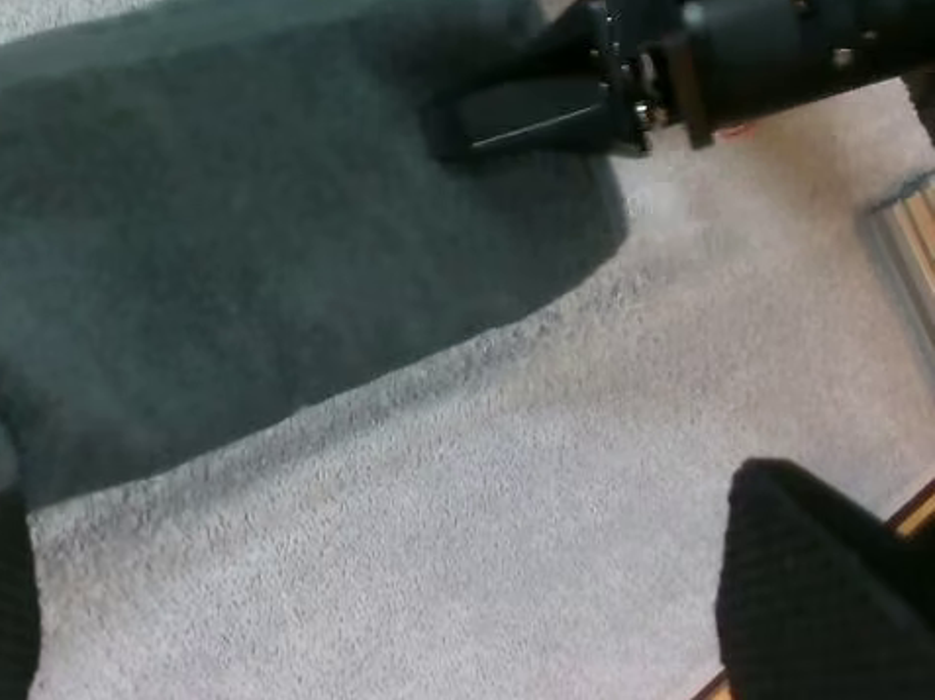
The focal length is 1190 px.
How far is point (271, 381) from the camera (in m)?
0.387
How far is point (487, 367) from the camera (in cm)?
43.5
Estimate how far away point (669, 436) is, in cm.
47.2
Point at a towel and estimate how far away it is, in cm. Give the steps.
Position in the image: (173, 291)
Endpoints: (92, 23), (217, 448)
Size in pixels = sqrt((217 - 92)^2 + (448 - 23)^2) = 443 px
True size: about 14.4 cm
Depth = focal length * true size / size in pixels = 1190 * 14.4 / 443 = 38.7 cm
